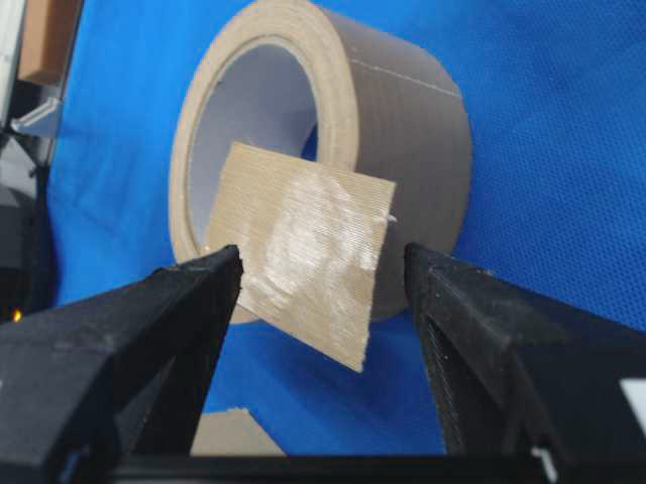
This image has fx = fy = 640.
tape in view	yes
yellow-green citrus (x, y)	yellow-green citrus not found
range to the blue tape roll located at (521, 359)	not found
the spot at pixel (305, 330) depth value	6.4 inches
